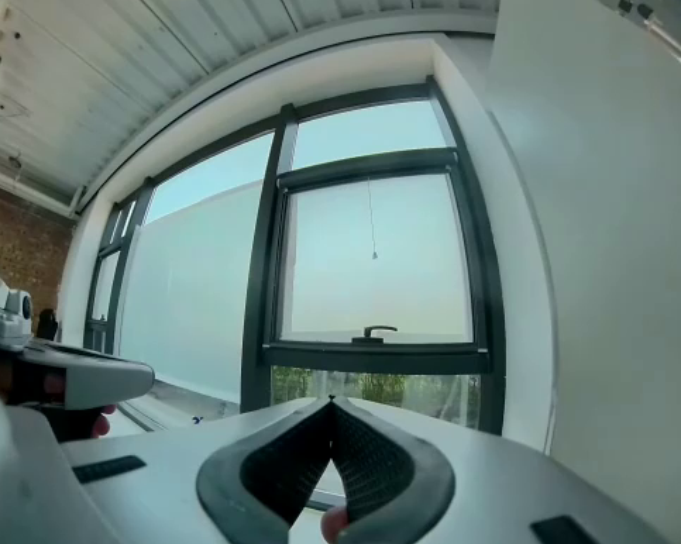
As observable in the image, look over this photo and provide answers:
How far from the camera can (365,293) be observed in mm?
842

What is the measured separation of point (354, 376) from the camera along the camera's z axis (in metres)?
0.766

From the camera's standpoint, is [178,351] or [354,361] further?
[178,351]

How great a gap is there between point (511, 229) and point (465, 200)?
274 mm

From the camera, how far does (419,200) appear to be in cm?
90.9

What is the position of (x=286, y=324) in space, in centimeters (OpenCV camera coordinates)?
(-23.3, 22.8, 88.5)

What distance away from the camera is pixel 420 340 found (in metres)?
0.739

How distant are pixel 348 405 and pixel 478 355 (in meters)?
0.725

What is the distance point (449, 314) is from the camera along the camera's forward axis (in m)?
0.741

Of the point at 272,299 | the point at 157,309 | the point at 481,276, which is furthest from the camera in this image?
the point at 157,309

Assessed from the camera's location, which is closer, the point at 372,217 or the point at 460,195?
the point at 460,195

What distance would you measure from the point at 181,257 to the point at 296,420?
1536 millimetres

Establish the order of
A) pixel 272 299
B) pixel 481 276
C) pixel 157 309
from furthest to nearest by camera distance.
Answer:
pixel 157 309, pixel 272 299, pixel 481 276

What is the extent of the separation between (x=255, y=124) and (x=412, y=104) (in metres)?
1.081

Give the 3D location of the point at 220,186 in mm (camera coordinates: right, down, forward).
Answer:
(-805, -595, 1292)

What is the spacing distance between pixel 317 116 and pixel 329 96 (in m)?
0.151

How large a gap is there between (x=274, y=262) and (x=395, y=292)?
0.523m

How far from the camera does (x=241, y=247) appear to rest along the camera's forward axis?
3.479ft

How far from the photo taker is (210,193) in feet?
4.276

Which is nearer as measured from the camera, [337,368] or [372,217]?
[337,368]

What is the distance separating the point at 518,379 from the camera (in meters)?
0.460

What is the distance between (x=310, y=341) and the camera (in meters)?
0.779

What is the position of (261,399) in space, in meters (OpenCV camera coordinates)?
(-0.323, 0.519, 0.746)
